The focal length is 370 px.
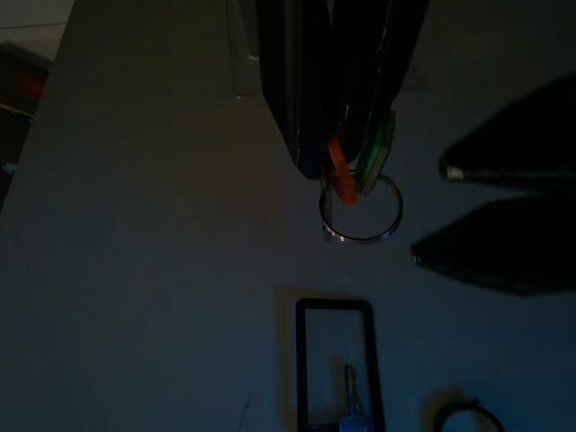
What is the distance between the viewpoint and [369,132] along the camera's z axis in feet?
0.29

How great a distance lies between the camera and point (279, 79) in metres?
0.07

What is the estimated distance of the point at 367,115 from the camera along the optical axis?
8.1cm

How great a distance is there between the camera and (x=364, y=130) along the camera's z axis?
0.09 meters

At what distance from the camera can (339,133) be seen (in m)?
0.09

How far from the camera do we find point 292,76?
0.07 metres
